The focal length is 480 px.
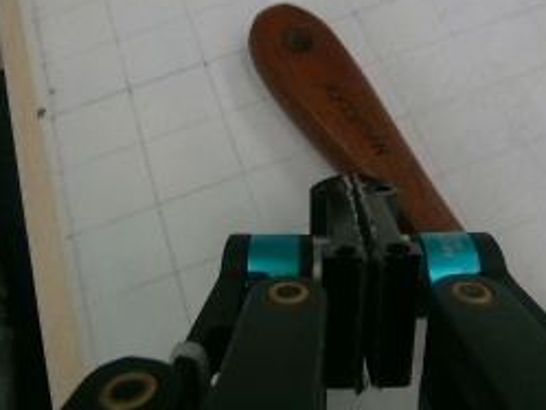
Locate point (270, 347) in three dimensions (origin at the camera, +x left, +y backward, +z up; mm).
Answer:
(0, -55, -16)

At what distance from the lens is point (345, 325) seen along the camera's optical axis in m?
0.072

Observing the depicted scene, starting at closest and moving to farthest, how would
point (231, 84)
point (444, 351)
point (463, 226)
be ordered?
point (444, 351)
point (463, 226)
point (231, 84)

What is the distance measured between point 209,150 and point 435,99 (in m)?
0.064

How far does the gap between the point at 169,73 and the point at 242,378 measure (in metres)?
0.112

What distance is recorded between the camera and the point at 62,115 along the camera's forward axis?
14.3 cm

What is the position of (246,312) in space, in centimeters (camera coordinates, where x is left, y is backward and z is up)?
(0.3, -6.1, -1.4)

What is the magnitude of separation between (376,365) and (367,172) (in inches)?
1.78

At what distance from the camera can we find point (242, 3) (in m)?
0.150

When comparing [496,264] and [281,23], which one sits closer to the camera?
[496,264]

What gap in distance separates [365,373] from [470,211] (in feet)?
0.195

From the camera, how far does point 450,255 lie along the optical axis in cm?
7.2

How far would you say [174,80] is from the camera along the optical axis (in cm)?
14.3

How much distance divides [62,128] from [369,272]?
10.8 centimetres

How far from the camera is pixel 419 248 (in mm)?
70

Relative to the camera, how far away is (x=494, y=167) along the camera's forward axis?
0.120 meters

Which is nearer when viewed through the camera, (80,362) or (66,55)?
(80,362)

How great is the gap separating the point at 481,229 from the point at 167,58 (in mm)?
102

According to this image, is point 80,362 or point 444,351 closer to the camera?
point 444,351

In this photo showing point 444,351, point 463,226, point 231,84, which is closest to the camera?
point 444,351

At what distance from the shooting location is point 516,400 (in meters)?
0.046

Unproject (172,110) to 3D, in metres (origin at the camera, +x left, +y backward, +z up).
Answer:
(0.029, -0.138, 0.027)

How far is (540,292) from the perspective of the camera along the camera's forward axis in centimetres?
10.7
